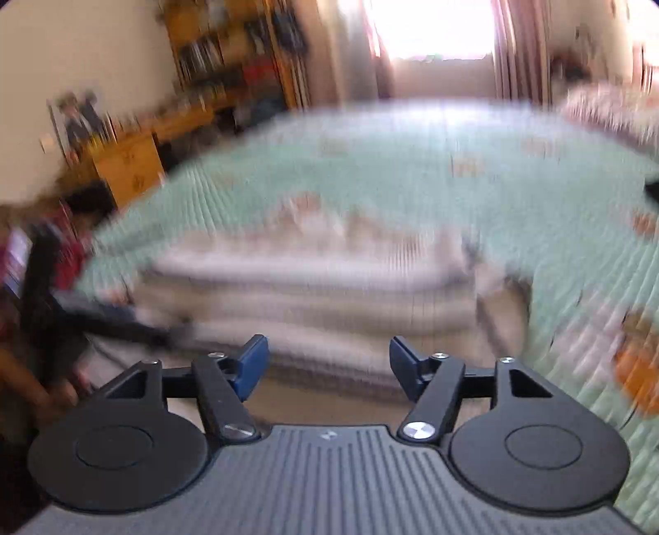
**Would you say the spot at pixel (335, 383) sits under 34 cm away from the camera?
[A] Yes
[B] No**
[A] Yes

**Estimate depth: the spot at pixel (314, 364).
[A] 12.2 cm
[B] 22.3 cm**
[B] 22.3 cm

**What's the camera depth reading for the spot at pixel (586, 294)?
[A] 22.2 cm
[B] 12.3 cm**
[A] 22.2 cm

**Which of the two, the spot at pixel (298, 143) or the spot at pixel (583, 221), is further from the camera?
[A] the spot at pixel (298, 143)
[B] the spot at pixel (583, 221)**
[A] the spot at pixel (298, 143)

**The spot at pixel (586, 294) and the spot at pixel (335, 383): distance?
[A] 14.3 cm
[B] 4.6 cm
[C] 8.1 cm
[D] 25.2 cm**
[D] 25.2 cm

